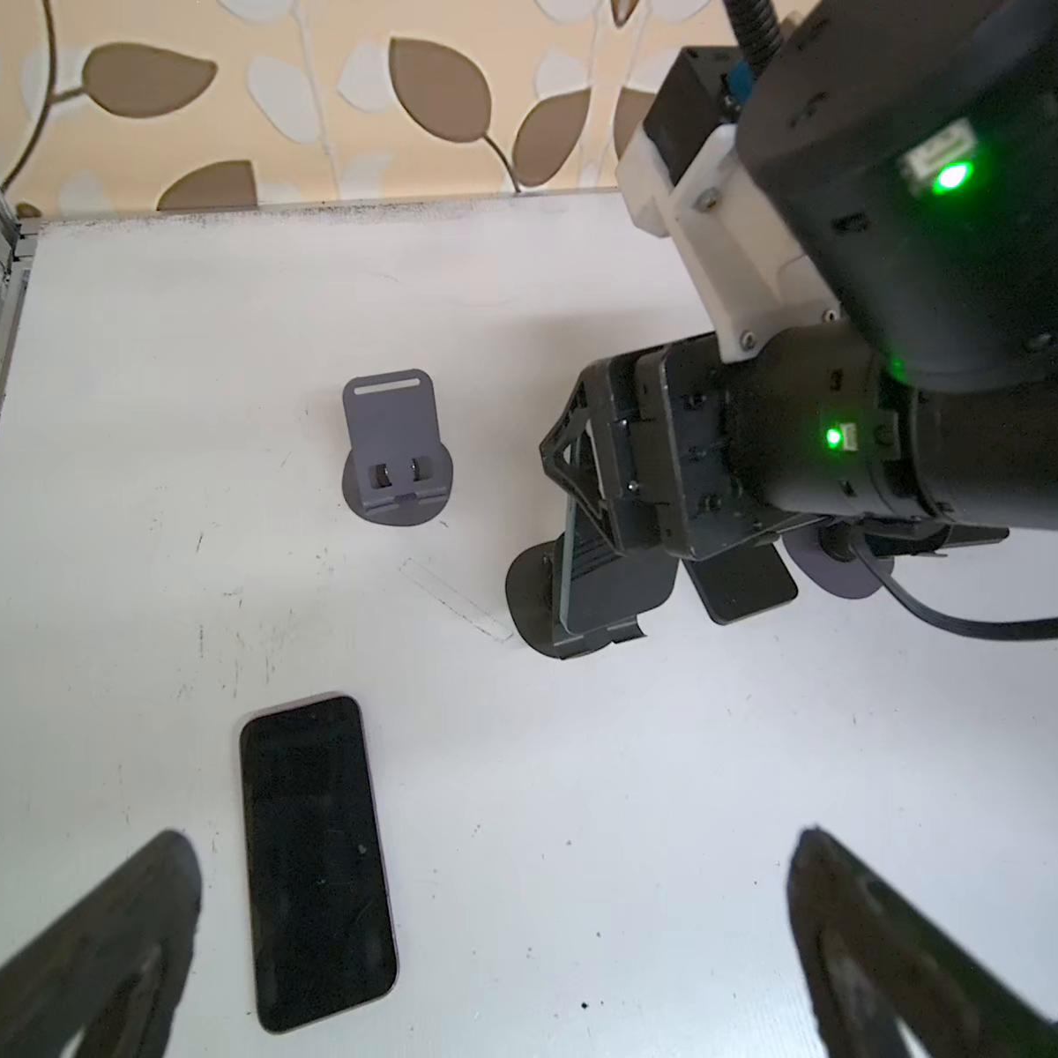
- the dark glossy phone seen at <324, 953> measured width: 2.8 inches.
